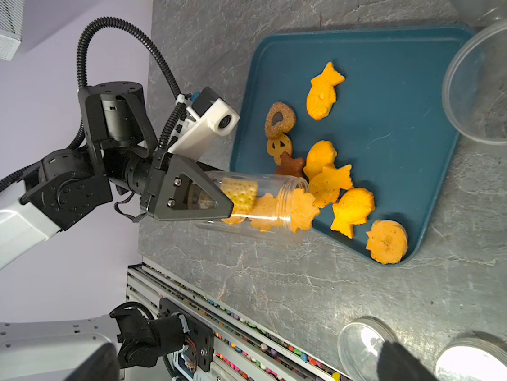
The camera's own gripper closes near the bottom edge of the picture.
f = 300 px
Tell me how much farther the gripper must advance to line up with the blue tray at [387, 127]. Tell me briefly.
About 25.8 centimetres, forward only.
sideways offset the blue tray at [387, 127] vs gripper
Tell me briefly.
Roughly 14.8 centimetres right.
